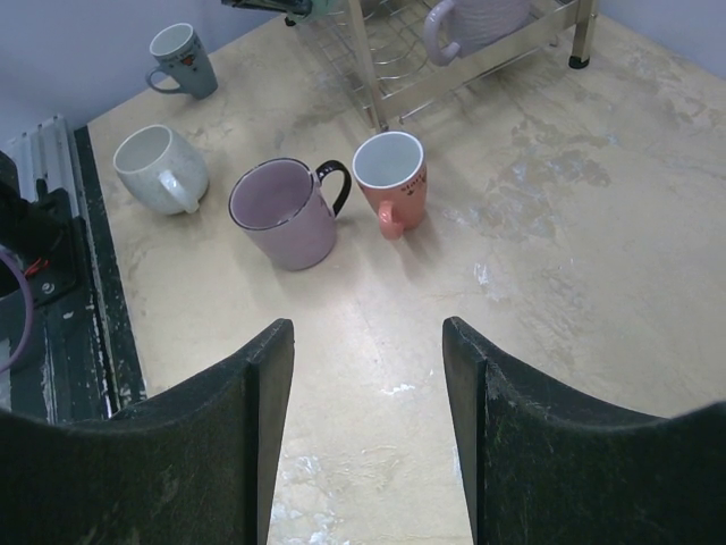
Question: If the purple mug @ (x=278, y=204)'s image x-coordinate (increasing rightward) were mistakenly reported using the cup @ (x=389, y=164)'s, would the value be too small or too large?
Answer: too large

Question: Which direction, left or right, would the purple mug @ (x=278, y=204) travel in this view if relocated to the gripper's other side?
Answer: right

